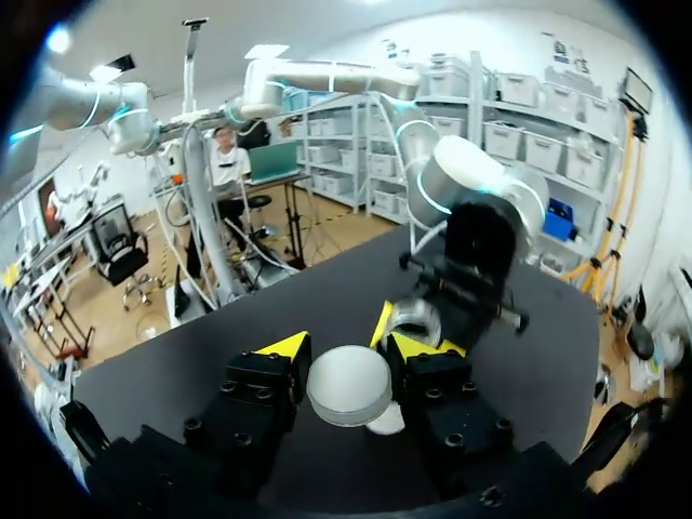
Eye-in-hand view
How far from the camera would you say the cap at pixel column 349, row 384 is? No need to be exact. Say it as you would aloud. Nine centimetres
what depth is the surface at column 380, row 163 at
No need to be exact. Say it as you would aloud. Two hundred nineteen centimetres
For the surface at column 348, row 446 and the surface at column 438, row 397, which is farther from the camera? The surface at column 348, row 446
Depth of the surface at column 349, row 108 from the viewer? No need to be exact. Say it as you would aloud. Two hundred forty-two centimetres
